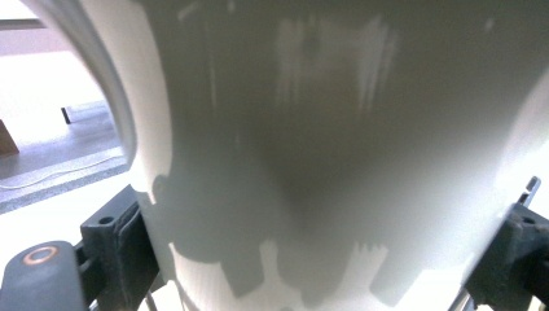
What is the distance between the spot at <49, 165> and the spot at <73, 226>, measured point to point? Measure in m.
1.53 m.
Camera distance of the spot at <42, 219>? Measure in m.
0.27 m.
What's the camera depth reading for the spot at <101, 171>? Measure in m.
1.42 m.
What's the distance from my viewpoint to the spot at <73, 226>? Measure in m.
0.27 m.
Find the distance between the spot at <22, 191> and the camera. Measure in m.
1.27 m.
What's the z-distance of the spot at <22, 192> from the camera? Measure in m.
1.26 m.
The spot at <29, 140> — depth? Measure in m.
1.63 m.
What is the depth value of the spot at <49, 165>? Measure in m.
1.44 m.
